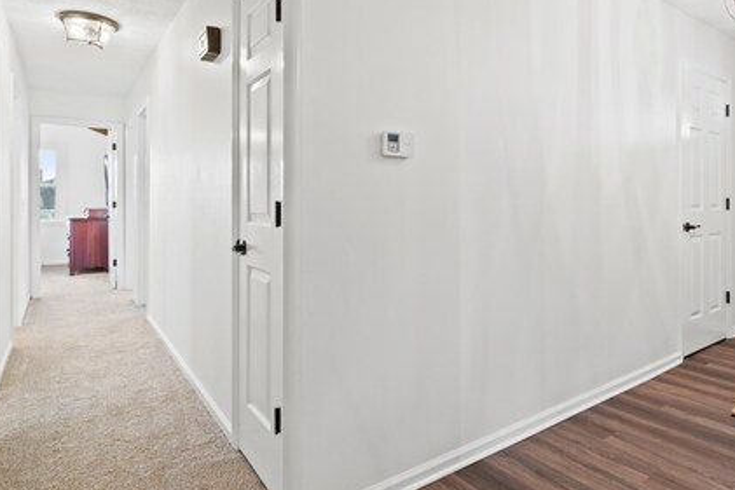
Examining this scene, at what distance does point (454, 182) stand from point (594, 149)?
115cm

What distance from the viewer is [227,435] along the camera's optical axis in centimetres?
272

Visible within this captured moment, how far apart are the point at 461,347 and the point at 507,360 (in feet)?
1.06

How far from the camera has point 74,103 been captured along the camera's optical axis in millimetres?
6632

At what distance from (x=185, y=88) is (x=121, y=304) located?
3.46 metres

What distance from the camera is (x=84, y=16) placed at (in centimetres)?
387

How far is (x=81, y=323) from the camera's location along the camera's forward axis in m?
5.25

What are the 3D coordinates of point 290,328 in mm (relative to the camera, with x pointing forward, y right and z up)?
(1893, -267, -296)

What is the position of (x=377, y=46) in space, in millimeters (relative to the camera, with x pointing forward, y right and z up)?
(1925, 46, 797)

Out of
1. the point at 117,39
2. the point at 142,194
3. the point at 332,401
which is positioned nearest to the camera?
the point at 332,401

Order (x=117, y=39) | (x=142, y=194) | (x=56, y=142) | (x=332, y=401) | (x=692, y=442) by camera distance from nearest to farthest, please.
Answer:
(x=332, y=401)
(x=692, y=442)
(x=117, y=39)
(x=142, y=194)
(x=56, y=142)

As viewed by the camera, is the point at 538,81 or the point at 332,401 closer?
the point at 332,401

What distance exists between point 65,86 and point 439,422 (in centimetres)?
626

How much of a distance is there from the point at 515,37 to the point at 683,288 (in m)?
2.37

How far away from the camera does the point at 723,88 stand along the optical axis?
3790 mm

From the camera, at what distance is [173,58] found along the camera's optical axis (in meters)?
3.91

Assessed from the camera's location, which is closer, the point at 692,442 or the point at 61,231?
the point at 692,442

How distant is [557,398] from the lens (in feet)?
8.81

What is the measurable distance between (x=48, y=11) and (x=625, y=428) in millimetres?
4799

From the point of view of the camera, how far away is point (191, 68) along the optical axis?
340cm

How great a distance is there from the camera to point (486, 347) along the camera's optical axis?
92.7 inches

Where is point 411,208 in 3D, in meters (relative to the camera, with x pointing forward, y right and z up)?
(2.07, 0.19, 0.16)
